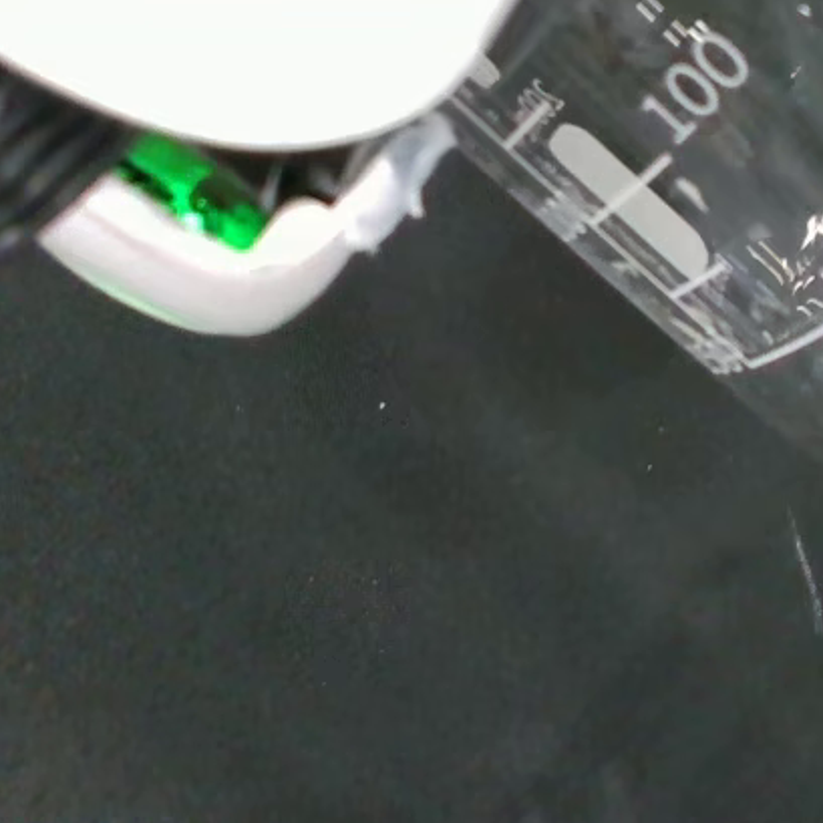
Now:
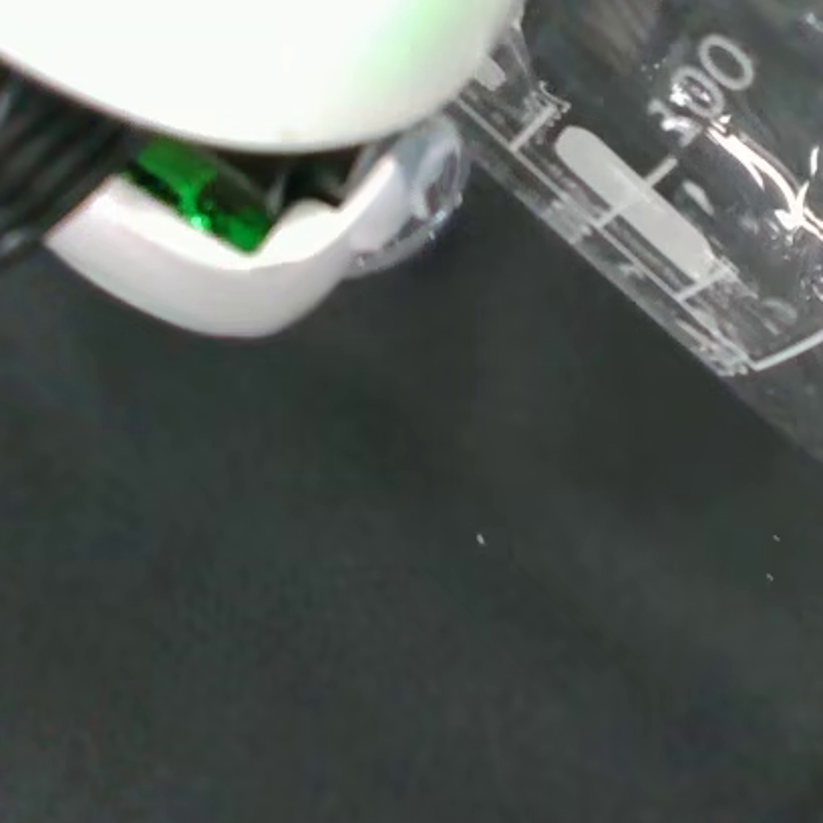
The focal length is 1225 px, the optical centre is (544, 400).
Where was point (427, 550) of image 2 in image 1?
[319, 404]
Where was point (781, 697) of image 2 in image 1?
[639, 574]
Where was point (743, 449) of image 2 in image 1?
[641, 336]
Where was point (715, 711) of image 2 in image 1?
[578, 583]
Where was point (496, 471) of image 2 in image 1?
[397, 330]
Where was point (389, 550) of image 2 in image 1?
[279, 400]
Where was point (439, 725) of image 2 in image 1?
[315, 579]
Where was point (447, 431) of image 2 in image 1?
[351, 281]
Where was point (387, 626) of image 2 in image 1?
[270, 478]
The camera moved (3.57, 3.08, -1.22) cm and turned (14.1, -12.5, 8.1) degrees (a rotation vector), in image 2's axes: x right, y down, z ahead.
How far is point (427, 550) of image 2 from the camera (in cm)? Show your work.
Match in image 1: (319, 404)
Lens distortion: small
With the camera's turn undone = (319, 404) rotated by (-14.1, 12.5, -8.1) degrees = (611, 723)
Disparity in x = 611 - 427 = 184 px
Pixels from centre = 611 - 544 = 67 px
Depth = (focal length * move right - pixels from centre * move ahead) / disparity = (1225 * 3.57 - 67 * (-1.22)) / 184 = (4373.25 - (-81.74)) / 184 = 4454.99 / 184 = 24.2 cm
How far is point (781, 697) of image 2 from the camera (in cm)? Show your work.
Match in image 1: (639, 574)
Lens distortion: small
With the camera's turn undone = (639, 574) rotated by (-14.1, 12.5, -8.1) degrees = (984, 878)
Disparity in x = 984 - 781 = 203 px
Pixels from centre = 984 - 544 = 440 px
Depth = (focal length * move right - pixels from centre * move ahead) / disparity = (1225 * 3.57 - 440 * (-1.22)) / 203 = (4373.25 - (-536.8)) / 203 = 4910.05 / 203 = 24.2 cm
